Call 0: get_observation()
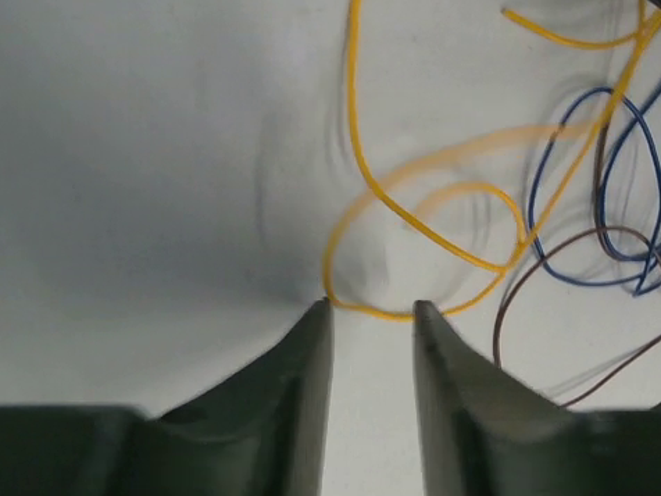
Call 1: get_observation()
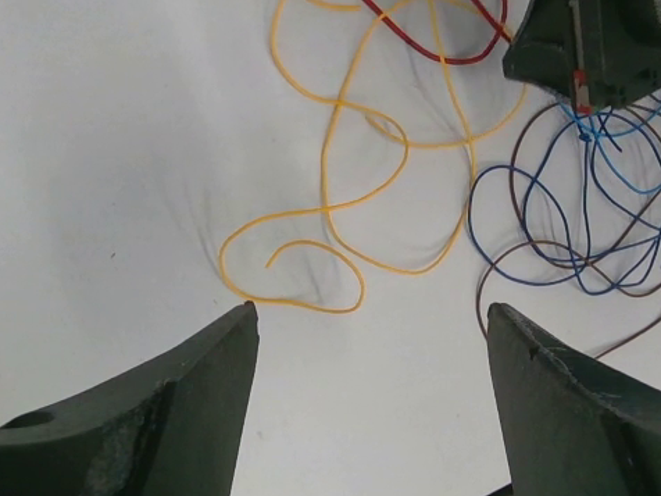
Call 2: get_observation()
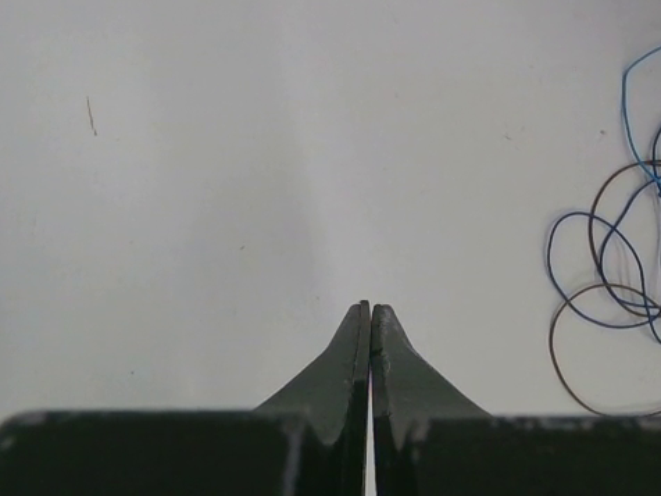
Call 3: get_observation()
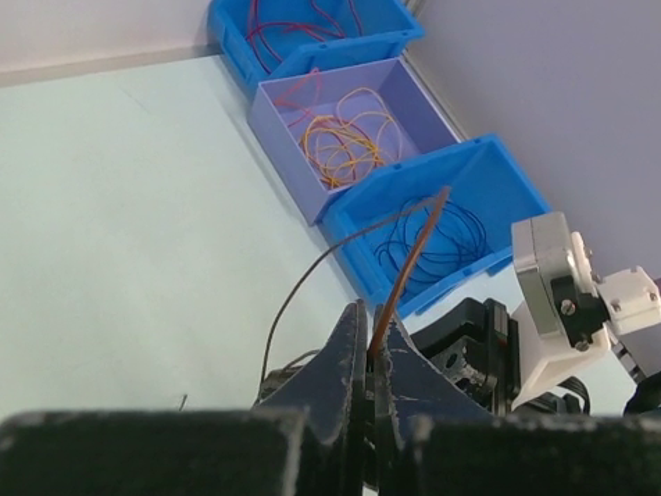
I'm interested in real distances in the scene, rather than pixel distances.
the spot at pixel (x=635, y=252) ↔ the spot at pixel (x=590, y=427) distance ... 0.820 m
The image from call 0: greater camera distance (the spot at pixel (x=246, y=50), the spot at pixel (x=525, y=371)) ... the spot at pixel (x=525, y=371)
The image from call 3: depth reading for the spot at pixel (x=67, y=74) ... 0.662 m
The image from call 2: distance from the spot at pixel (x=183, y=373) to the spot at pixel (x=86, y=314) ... 0.067 m
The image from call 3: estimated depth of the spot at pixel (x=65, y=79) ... 0.653 m
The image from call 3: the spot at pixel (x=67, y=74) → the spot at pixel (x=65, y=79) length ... 0.013 m
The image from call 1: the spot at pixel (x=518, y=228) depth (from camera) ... 0.330 m
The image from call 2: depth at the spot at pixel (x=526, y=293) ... 0.348 m
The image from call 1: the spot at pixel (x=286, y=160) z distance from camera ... 0.299 m
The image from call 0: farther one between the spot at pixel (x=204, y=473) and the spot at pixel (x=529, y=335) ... the spot at pixel (x=529, y=335)
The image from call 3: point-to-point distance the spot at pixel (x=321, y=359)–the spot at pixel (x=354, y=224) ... 0.578 m
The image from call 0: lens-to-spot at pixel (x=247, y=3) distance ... 0.117 m
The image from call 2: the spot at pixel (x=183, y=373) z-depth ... 0.333 m
